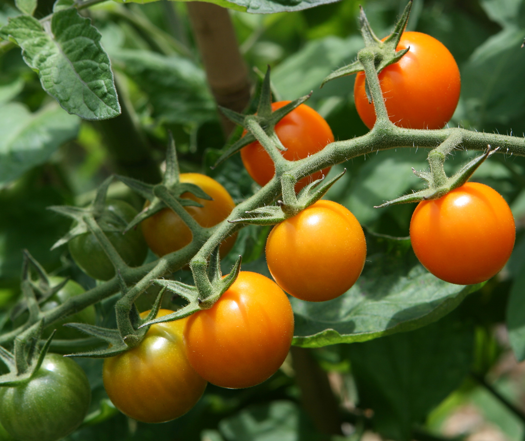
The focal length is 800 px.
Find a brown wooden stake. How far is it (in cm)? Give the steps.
Position in the image: (316, 392)
Opposite edges: (296, 346), (334, 434)
Apparent span = √((334 − 296)² + (434 − 346)²) = 96 px
Actual span ≈ 4.0 cm
Depth = focal length × actual span / apparent span = 800 × 4.0 / 96 = 33.3 cm
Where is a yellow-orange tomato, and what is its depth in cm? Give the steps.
Position in the image: (241, 334)
Opposite edges: (204, 378), (279, 288)
Apparent span = √((279 − 204)² + (378 − 288)²) = 117 px
Actual span ≈ 3.0 cm
Depth = focal length × actual span / apparent span = 800 × 3.0 / 117 = 20.5 cm
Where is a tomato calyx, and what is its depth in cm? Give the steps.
Position in the image: (439, 173)
Opposite edges: (374, 207), (489, 144)
Apparent span = √((489 − 374)² + (207 − 144)²) = 131 px
Actual span ≈ 3.3 cm
Depth = focal length × actual span / apparent span = 800 × 3.3 / 131 = 20.2 cm
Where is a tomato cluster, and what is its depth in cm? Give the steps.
Position in the image: (290, 252)
Opposite edges: (11, 432), (459, 87)
Apparent span = √((459 − 11)² + (432 − 87)²) = 565 px
Actual span ≈ 14.7 cm
Depth = focal length × actual span / apparent span = 800 × 14.7 / 565 = 20.8 cm
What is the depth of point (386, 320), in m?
0.227
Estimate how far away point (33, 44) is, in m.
0.215
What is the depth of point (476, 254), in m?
0.198
